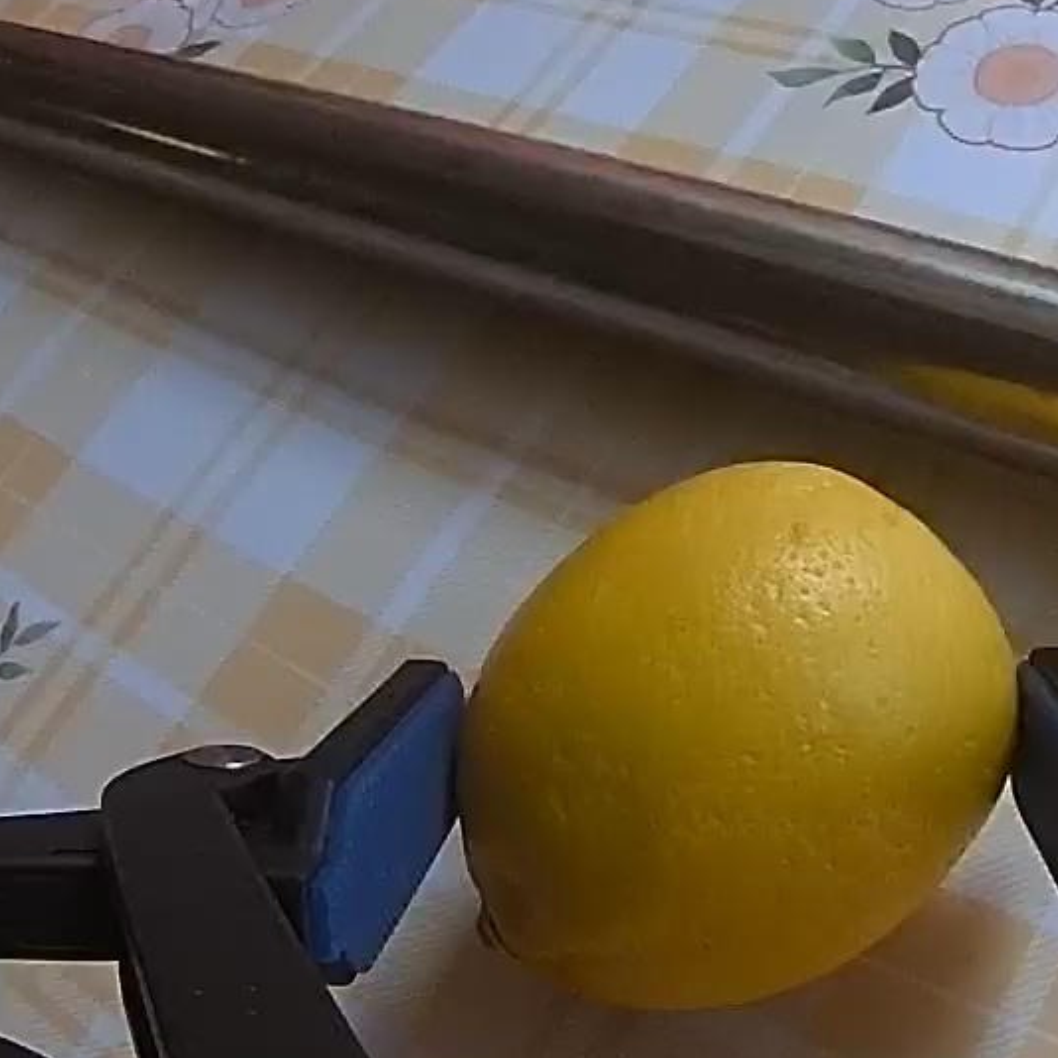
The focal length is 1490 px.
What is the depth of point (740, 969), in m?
0.122
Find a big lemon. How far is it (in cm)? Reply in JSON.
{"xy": [734, 728], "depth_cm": 11.9}
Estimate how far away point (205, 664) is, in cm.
21.3
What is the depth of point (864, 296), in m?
0.202
